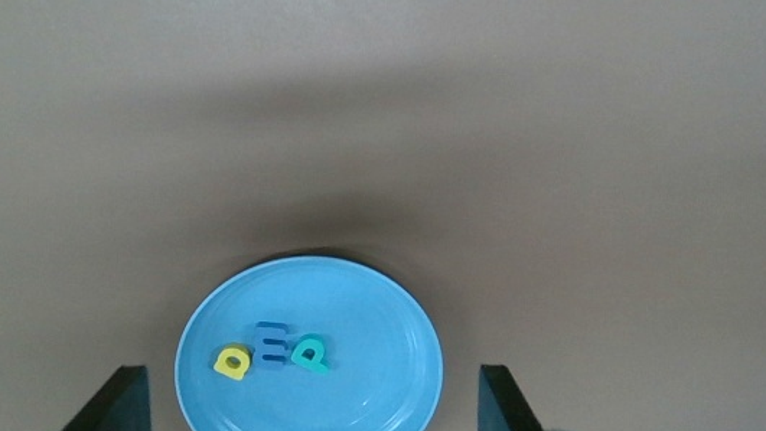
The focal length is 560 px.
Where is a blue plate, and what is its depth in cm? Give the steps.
Location: (290, 425)
Opposite edges: (175, 371), (442, 371)
Apparent size = 442 - 175 = 267 px
Actual size ~ 19.7 cm
Distance from the camera = focal length * actual size / apparent size = 560 * 19.7 / 267 = 41.3 cm
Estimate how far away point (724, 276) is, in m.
0.44
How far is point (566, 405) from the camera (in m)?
0.46
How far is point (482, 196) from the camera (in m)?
0.41
